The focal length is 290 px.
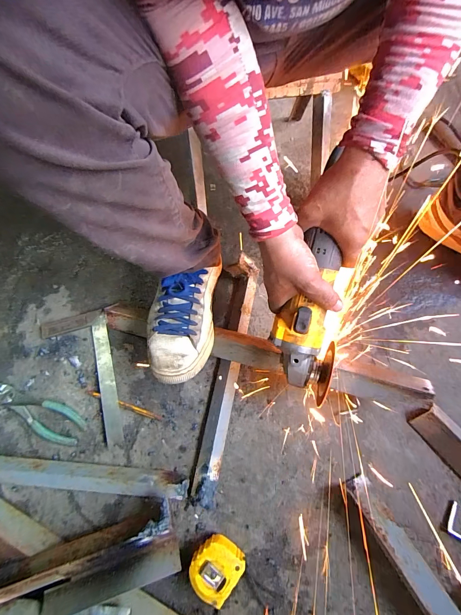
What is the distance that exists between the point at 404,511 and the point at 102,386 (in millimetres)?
495

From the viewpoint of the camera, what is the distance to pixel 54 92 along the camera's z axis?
15.6 centimetres

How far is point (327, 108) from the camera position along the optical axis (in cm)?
52.6

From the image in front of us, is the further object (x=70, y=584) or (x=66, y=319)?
(x=66, y=319)

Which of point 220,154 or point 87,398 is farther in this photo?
point 87,398

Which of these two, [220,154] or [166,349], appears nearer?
[220,154]

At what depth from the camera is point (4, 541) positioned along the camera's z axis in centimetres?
41.9

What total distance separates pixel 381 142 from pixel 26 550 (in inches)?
26.38

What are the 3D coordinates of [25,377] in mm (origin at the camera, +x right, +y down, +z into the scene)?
(-376, 128, 535)

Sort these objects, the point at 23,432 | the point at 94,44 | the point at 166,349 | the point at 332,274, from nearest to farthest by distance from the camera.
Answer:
the point at 94,44
the point at 332,274
the point at 166,349
the point at 23,432

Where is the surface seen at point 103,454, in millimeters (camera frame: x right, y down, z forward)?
(-204, 236, 469)

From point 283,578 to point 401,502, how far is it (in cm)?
19.0

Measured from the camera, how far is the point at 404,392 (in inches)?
15.87

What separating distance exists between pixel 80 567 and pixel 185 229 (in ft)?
1.44

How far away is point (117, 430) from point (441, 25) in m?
0.60

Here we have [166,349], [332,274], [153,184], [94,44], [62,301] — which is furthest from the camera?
[62,301]

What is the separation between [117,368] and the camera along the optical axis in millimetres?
519

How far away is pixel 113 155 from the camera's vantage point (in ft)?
0.69

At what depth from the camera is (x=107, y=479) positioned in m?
0.44

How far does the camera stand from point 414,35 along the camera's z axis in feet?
0.77

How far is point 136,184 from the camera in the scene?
24.6cm

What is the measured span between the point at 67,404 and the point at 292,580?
432 mm

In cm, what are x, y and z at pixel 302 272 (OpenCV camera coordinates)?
(8.2, -4.0, 33.1)
